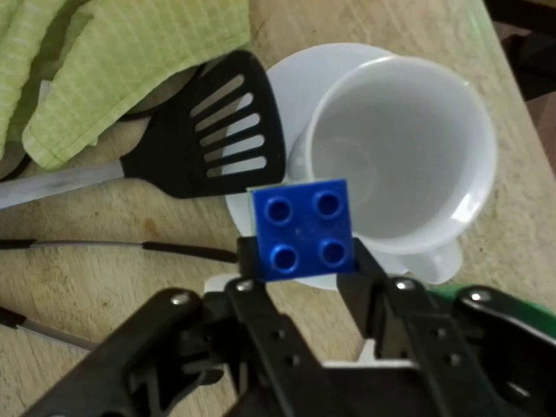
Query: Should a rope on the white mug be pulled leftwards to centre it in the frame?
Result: yes
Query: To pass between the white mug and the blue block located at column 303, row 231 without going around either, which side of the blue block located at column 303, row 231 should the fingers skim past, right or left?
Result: right
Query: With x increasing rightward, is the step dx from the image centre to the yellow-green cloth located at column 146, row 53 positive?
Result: no
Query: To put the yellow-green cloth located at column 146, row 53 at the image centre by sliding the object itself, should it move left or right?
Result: right
